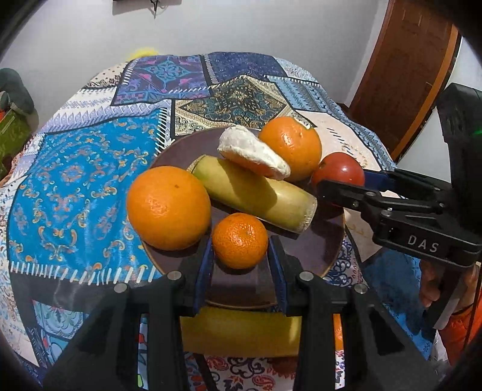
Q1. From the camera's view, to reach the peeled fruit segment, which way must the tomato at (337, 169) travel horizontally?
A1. Left.

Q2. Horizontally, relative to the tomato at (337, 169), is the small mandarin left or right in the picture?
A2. Left.

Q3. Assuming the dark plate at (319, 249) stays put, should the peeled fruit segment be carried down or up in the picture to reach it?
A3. Down.

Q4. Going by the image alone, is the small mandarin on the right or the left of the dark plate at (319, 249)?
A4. Left.

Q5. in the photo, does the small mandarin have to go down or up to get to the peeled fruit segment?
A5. Up.

